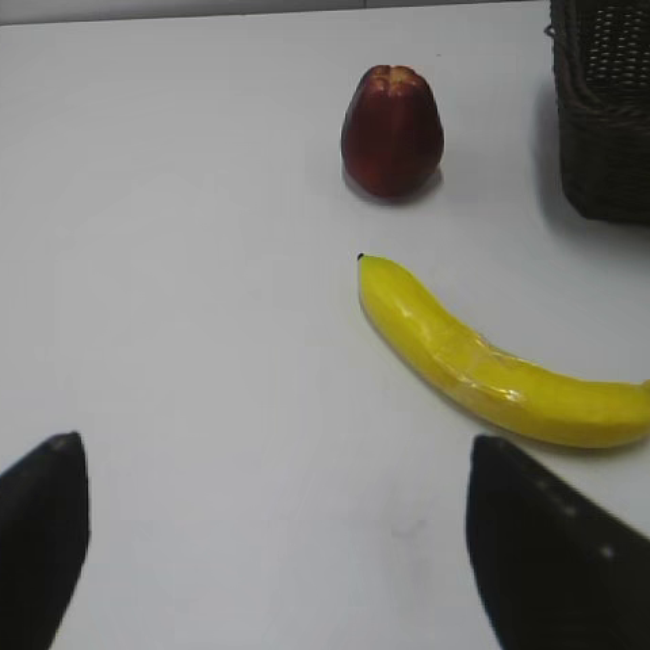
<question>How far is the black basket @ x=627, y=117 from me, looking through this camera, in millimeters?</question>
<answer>Around 395 mm.</answer>
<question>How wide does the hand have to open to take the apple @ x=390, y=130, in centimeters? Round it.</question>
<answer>Looks like 7 cm.</answer>
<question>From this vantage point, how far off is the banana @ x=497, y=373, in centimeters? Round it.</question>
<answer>36 cm or so.</answer>
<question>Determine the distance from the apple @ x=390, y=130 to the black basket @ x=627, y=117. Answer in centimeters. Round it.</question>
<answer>The distance is about 14 cm.</answer>
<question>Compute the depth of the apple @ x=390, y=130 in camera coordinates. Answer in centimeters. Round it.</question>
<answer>46 cm.</answer>
